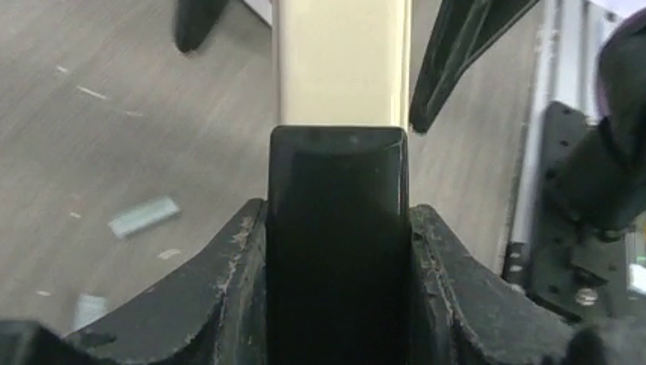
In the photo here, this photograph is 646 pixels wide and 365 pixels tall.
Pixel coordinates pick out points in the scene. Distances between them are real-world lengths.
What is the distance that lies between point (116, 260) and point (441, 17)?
0.219 metres

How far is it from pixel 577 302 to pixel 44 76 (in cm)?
34.8

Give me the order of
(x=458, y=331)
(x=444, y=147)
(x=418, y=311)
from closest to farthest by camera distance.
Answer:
(x=458, y=331) → (x=418, y=311) → (x=444, y=147)

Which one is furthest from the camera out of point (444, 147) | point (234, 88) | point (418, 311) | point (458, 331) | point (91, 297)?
point (444, 147)

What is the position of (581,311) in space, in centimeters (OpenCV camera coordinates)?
(15.9, 7.9, 39.9)

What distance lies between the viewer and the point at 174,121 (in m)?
0.393

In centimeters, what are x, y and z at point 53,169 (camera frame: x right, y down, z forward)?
(-14.1, -0.7, 34.5)

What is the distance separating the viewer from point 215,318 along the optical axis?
0.282ft

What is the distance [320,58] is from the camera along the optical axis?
0.120m

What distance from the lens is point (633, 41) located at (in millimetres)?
381

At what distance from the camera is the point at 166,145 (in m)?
0.380

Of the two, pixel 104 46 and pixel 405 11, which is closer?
pixel 405 11

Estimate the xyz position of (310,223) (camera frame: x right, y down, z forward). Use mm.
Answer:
(-2, 7, 120)

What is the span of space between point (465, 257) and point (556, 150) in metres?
0.409

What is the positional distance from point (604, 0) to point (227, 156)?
1.598ft

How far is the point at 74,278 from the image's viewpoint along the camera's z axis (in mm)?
314

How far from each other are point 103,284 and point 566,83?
0.434 metres

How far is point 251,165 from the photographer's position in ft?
1.288

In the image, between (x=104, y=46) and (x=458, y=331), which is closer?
(x=458, y=331)

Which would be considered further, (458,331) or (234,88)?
(234,88)

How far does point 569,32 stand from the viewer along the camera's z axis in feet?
2.075

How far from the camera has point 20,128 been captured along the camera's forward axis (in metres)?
0.353

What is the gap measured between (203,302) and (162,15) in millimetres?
392
